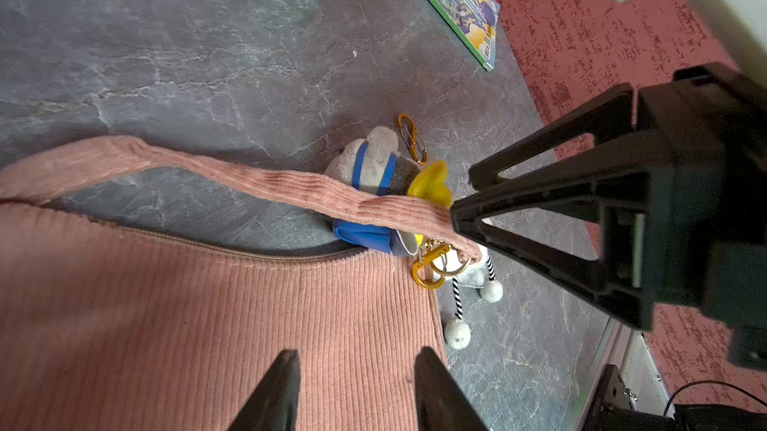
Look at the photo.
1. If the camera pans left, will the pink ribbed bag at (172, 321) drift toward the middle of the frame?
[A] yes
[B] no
[A]
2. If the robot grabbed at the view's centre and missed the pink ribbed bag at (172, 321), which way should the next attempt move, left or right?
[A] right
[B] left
[B]
